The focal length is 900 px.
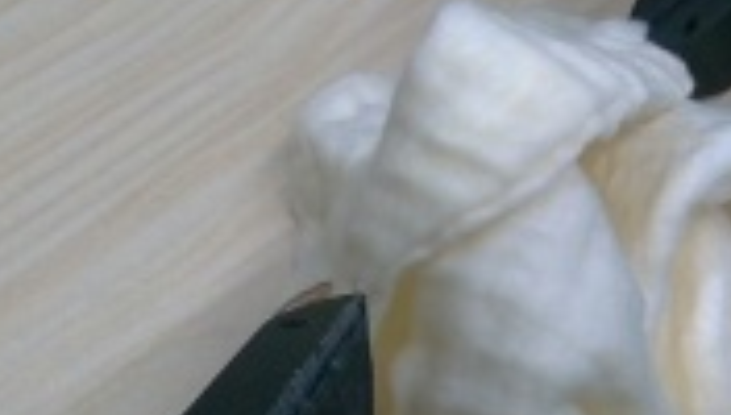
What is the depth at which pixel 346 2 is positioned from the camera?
252mm

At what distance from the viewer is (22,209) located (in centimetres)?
21.0

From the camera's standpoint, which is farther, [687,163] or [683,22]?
[683,22]

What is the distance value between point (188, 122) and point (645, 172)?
0.123 meters

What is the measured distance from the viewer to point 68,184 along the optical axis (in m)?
0.214

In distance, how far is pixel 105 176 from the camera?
215mm

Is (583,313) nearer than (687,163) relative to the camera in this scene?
Yes

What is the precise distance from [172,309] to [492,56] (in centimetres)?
10.2

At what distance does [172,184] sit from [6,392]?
0.056 metres

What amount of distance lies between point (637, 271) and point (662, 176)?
0.015m

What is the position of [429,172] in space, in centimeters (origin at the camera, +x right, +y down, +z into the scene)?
(0.9, -0.4, 11.6)

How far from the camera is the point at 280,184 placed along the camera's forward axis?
21.4cm

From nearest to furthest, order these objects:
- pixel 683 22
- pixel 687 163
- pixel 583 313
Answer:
pixel 583 313 → pixel 687 163 → pixel 683 22

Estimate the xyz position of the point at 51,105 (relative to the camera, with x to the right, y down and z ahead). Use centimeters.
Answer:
(-6.9, -2.2, 22.8)

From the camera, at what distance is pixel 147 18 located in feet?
0.809

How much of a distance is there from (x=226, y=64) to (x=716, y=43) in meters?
0.119

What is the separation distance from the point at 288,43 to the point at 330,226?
2.66 inches

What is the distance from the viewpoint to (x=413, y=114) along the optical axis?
0.395ft

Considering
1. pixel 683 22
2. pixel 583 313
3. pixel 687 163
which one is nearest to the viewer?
pixel 583 313

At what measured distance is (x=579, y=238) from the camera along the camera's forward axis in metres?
0.111

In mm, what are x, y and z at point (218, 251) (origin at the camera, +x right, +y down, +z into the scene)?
(-30, 10, 203)

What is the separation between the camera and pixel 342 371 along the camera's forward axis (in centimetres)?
9.0
